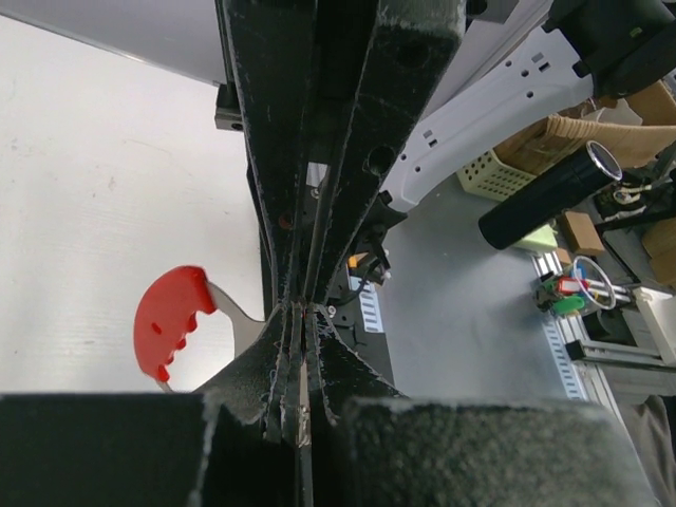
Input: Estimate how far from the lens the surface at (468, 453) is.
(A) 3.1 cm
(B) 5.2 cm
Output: A
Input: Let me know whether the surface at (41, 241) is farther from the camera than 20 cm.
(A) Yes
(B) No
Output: A
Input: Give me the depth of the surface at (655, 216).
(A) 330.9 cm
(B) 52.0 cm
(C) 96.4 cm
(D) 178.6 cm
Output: A
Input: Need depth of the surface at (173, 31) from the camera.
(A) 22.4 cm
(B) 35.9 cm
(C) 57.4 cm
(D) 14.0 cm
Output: C
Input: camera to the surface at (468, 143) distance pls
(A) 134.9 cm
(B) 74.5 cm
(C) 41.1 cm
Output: C
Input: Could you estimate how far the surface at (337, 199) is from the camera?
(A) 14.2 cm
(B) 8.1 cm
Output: A
